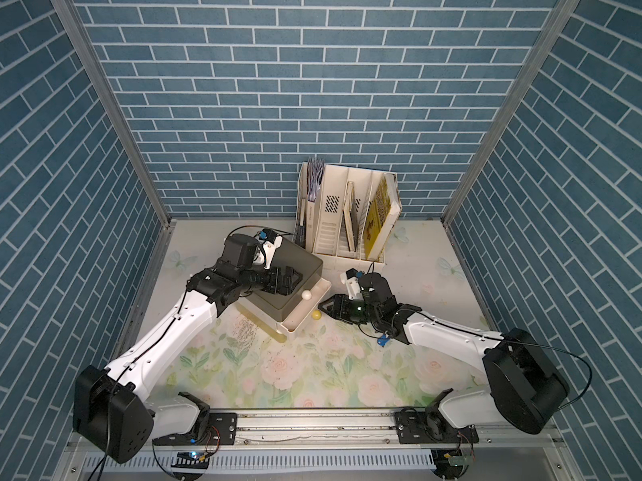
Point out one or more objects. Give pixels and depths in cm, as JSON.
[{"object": "yellow cover book", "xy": [385, 211], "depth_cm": 92.1}, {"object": "white file organizer rack", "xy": [343, 214], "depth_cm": 99.7}, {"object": "blue spine book", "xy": [305, 232], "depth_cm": 94.6}]
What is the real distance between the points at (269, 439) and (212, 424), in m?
0.150
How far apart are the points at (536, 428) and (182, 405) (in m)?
0.611
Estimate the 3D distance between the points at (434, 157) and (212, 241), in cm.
88.2
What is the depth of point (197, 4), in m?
0.720
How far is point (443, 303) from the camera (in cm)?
99.5
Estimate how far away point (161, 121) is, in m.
0.943
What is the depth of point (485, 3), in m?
0.719
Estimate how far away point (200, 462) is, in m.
0.735
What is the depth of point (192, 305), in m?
0.514
